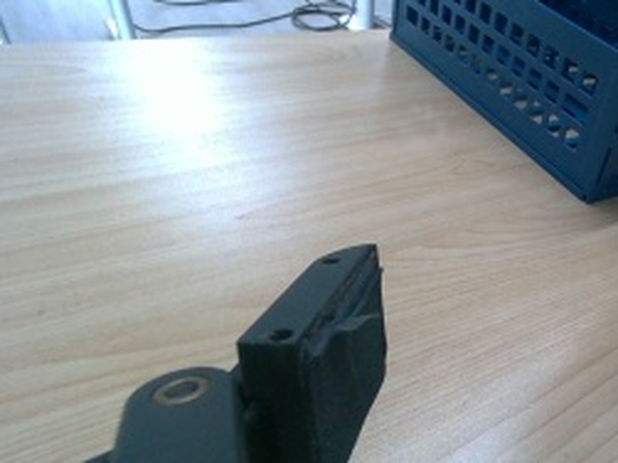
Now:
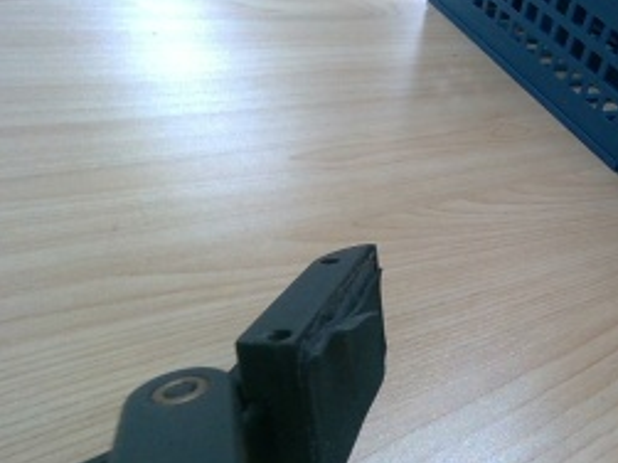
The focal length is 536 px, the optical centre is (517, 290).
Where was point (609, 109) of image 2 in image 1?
[571, 137]
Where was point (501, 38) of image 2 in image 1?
[461, 72]
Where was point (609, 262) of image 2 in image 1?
[575, 300]
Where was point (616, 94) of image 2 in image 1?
[576, 122]
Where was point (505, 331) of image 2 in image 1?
[461, 388]
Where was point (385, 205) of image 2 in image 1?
hidden
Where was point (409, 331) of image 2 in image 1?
hidden
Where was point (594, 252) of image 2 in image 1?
[559, 291]
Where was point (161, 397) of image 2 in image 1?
on the gripper
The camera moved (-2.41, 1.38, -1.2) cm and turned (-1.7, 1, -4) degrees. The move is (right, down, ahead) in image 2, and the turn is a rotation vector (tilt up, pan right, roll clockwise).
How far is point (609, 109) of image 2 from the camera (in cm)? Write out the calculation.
Match in image 1: (571, 137)
Lens distortion: small
With the camera's turn undone = (571, 137) rotated by (1.7, -1, 4) degrees = (573, 124)
Shift in x = 573 - 609 = -36 px
Pixels from centre = 573 - 517 = 56 px
Depth = (focal length × move right - pixels from centre × move ahead) / shift = (536 × (-2.41) - 56 × (-1.2)) / (-36) = (-1291.76 - (-67.2)) / (-36) = -1224.56 / (-36) = 34.0 cm
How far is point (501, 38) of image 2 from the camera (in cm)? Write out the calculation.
Match in image 1: (461, 72)
Lens distortion: small
With the camera's turn undone = (461, 72) rotated by (1.7, -1, 4) degrees = (467, 49)
Shift in x = 467 - 501 = -34 px
Pixels from centre = 467 - 517 = -50 px
Depth = (focal length × move right - pixels from centre × move ahead) / shift = (536 × (-2.41) - (-50) × (-1.2)) / (-34) = (-1291.76 - 60) / (-34) = -1351.76 / (-34) = 39.8 cm
